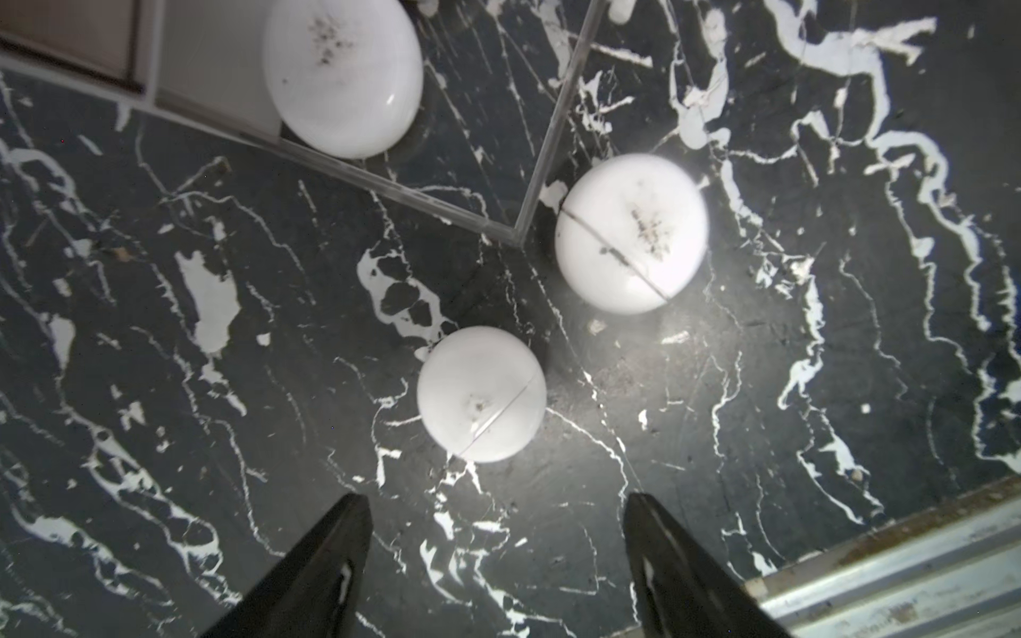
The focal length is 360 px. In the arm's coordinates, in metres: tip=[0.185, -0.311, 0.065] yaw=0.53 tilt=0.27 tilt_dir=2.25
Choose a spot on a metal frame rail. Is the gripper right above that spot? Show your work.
Metal frame rail: at (911, 569)
Where the gripper would land: (504, 437)
Error right in the picture ~ 0.178 m
Error up in the picture ~ -0.066 m
Picture right, in the arm's axes = (cos(yaw), sin(yaw)) = (cos(0.53), sin(0.53)) = (0.863, 0.506)
Picture up, in the arm's axes = (-sin(yaw), cos(yaw)) = (-0.506, 0.863)
Move = error right * picture right + error up * picture up = 0.178 * (0.863, 0.506) + (-0.066) * (-0.506, 0.863) = (0.187, 0.033) m
Target = tip + move = (0.185, -0.311) + (0.187, 0.033) = (0.372, -0.278) m
Distance to move = sqrt(0.187**2 + 0.033**2) = 0.190 m
Lined up (within 0.02 m)? 0.190 >= 0.02, so no
